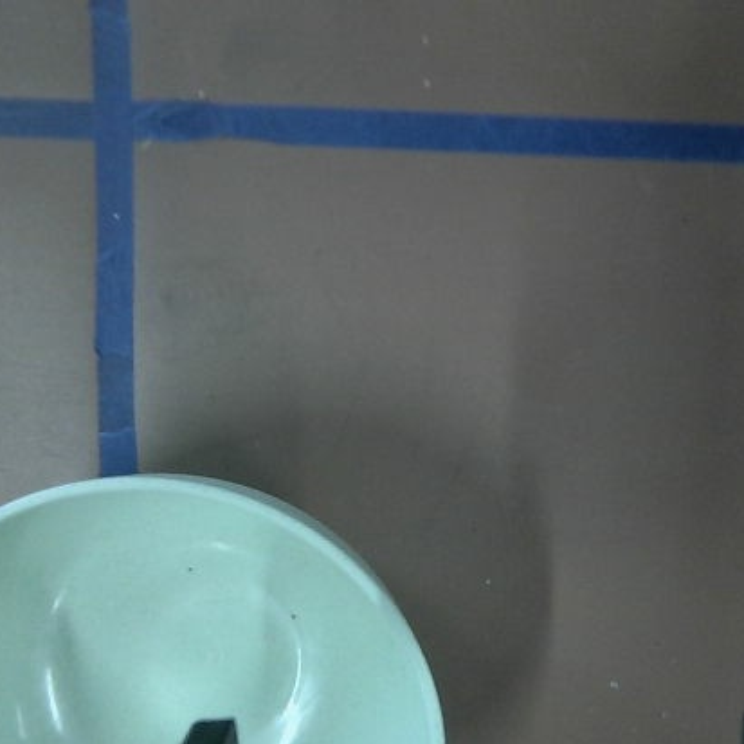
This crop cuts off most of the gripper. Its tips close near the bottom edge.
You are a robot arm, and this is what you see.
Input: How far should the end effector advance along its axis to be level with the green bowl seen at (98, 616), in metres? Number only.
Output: 0.072
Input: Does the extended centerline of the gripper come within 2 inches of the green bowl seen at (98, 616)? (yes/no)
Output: No
